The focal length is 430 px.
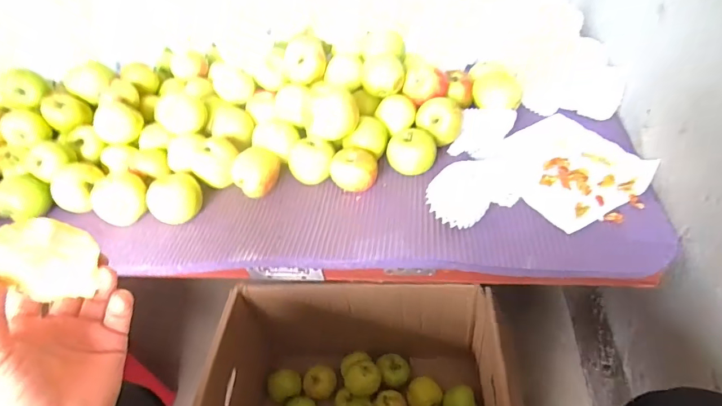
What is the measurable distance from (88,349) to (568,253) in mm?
448

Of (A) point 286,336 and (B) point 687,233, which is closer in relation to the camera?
(B) point 687,233

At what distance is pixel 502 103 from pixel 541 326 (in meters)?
0.476

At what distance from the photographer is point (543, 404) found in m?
0.765

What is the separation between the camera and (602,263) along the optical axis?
44.8 centimetres

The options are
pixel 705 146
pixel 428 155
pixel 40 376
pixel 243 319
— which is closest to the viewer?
pixel 40 376

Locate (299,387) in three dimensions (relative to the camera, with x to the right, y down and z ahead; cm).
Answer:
(-11.2, 33.8, 78.7)

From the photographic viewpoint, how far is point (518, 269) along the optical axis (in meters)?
0.463

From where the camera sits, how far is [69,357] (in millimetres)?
285

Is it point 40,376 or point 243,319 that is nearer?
point 40,376

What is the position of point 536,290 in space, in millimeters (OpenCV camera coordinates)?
(350, 174, 853)

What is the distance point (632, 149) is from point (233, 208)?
0.534 m

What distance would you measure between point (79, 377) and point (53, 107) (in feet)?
1.793

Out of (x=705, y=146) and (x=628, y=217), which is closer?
(x=705, y=146)

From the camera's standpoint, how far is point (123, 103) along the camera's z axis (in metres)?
0.667

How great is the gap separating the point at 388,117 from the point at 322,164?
0.120 meters

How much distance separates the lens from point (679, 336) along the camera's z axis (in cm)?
46.5

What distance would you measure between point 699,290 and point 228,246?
516 millimetres

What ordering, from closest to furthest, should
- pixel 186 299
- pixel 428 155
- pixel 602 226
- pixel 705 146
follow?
pixel 705 146
pixel 602 226
pixel 428 155
pixel 186 299

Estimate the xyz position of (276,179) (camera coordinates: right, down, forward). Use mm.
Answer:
(-115, -32, 585)

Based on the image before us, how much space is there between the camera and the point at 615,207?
0.495m

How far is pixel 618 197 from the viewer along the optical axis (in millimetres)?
504

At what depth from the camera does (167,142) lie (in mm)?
617
